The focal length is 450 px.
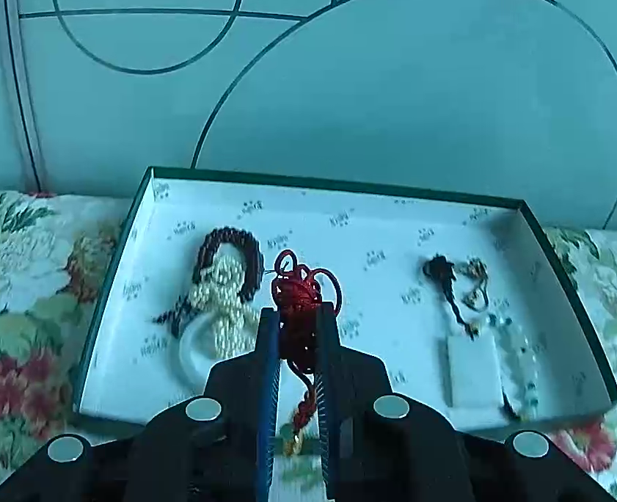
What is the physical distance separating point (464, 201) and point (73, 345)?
1.074ft

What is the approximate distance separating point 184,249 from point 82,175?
14.9cm

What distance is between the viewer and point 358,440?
0.07 meters

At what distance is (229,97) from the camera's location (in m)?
0.34

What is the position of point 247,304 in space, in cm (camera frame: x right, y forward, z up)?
(-4.0, 29.5, -3.6)

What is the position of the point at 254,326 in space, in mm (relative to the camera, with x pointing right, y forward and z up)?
(-33, 277, -47)

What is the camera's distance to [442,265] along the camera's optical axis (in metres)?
0.34

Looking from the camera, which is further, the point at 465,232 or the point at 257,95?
the point at 465,232

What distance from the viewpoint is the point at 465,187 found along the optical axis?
429 millimetres

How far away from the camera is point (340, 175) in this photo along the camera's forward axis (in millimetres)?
407

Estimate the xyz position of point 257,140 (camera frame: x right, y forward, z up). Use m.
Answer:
(-0.043, 0.376, 0.094)

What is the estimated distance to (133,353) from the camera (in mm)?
259

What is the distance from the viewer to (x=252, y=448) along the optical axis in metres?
0.07

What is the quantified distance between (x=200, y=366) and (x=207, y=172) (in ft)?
0.51

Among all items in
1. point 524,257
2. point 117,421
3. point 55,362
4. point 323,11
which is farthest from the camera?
point 524,257

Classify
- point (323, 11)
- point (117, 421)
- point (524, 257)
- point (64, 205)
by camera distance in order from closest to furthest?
point (117, 421) < point (323, 11) < point (64, 205) < point (524, 257)

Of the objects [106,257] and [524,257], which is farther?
[524,257]

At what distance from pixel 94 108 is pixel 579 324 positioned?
0.43m

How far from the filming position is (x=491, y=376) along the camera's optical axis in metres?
0.28

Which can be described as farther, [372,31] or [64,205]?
[64,205]

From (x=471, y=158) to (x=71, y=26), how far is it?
0.37 metres

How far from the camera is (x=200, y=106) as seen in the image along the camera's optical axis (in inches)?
13.72

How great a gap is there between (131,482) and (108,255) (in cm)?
28.6
